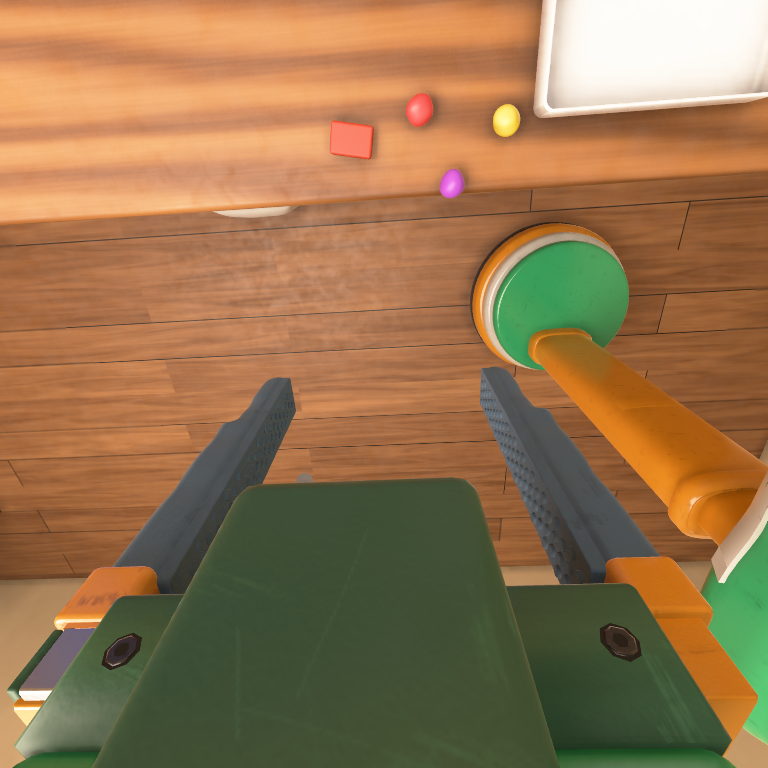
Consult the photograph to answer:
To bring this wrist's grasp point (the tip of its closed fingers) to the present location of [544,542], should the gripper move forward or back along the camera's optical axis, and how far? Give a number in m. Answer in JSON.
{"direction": "back", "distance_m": 0.073}

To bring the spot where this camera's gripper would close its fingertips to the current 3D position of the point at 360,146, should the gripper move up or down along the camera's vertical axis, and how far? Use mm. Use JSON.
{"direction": "up", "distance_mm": 249}

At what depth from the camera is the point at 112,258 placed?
1188 millimetres

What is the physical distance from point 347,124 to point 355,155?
2.8 cm

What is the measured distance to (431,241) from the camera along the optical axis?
1149 millimetres

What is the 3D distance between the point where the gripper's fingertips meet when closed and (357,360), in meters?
1.157

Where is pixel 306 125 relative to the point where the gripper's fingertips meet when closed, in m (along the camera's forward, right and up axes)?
(0.237, -0.082, 0.273)

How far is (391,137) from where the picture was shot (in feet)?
1.341

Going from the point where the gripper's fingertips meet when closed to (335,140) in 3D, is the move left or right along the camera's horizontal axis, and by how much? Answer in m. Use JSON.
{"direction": "left", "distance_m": 0.051}

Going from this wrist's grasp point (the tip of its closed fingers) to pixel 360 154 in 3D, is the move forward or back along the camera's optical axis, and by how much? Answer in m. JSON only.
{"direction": "forward", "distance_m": 0.237}

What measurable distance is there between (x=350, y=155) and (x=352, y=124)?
0.027m

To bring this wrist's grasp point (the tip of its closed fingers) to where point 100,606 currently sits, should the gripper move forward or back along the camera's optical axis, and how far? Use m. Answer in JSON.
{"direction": "back", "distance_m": 0.100}

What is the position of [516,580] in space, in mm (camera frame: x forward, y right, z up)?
(1673, 572, -849)

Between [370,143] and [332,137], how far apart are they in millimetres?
39

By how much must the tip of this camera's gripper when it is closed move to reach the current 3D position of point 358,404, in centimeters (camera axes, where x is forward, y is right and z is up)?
(122.4, -9.3, -7.1)

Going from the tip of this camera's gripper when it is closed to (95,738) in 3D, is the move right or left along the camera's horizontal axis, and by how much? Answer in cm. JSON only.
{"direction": "left", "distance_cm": 3.4}

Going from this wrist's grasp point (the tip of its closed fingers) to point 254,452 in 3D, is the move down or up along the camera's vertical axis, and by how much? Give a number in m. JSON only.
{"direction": "down", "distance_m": 0.019}

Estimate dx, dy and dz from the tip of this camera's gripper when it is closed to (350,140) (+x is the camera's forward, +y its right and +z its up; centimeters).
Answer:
(23.2, -3.5, 25.4)

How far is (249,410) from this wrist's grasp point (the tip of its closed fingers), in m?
0.058

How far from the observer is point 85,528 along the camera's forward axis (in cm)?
168.5
